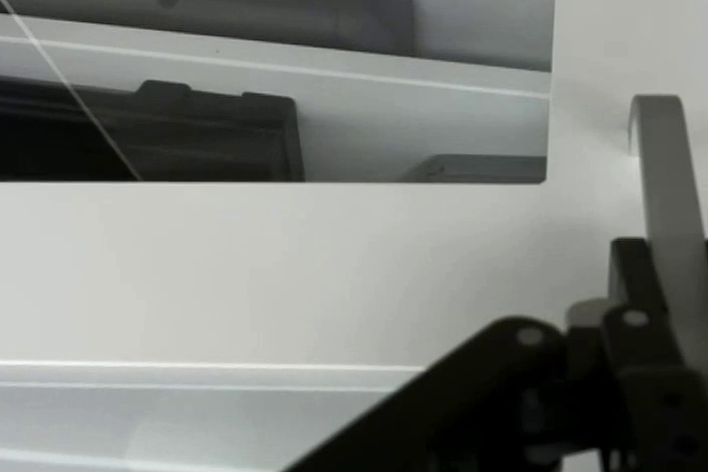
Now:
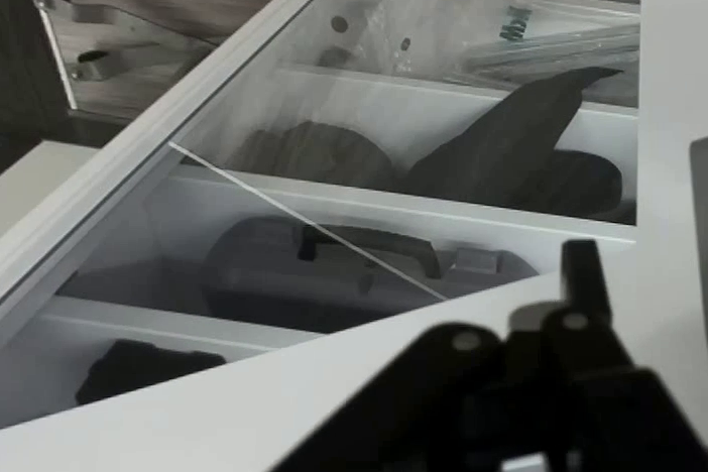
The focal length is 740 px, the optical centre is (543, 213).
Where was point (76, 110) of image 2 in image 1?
out of view
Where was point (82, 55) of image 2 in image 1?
out of view
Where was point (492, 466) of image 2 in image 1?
on the gripper
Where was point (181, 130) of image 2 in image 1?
out of view
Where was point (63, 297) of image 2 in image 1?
out of view
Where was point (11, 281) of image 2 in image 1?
out of view
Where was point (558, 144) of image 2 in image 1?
out of view
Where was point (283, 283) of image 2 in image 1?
out of view
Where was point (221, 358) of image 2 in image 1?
out of view
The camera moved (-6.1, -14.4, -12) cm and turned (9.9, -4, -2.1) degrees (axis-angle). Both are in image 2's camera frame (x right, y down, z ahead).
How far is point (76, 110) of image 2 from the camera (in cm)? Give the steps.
In image 1: out of view, so can't triangulate
Estimated depth ≈ 159.9 cm
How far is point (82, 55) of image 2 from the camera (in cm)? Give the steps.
In image 1: out of view, so can't triangulate
Estimated depth ≈ 147.7 cm
